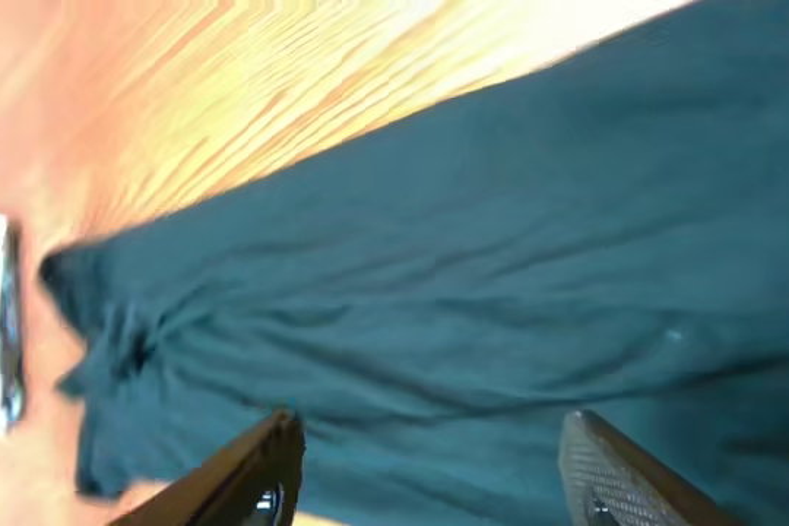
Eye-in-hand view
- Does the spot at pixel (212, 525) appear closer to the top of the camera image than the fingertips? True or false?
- False
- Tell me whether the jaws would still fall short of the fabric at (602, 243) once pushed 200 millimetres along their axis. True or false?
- False
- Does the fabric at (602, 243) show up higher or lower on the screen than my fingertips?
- Higher
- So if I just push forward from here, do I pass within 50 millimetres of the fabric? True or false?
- False
